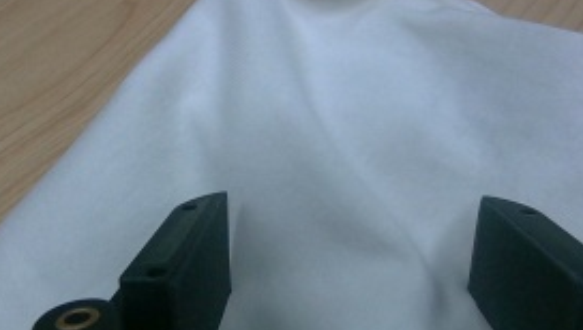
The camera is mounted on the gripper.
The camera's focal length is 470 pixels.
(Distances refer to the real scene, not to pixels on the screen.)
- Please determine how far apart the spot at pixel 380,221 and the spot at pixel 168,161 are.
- Approx. 6.3 cm.
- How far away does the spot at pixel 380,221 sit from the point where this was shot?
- Approx. 10.6 cm.
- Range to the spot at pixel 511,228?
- Approx. 8.2 cm.
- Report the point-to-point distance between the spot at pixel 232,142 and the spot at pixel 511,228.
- Approx. 8.1 cm.
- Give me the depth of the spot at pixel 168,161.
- Approx. 13.4 cm.
